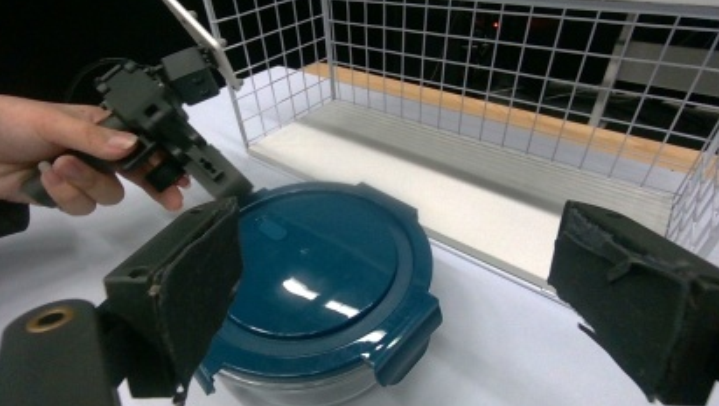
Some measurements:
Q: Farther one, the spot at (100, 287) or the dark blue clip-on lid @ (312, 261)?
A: spot at (100, 287)
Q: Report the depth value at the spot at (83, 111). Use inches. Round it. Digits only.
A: 11
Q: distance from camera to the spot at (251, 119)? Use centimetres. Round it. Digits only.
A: 51
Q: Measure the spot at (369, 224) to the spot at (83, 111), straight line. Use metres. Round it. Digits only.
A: 0.23
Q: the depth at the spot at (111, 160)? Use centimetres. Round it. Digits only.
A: 26
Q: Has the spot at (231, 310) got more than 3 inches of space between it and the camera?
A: yes
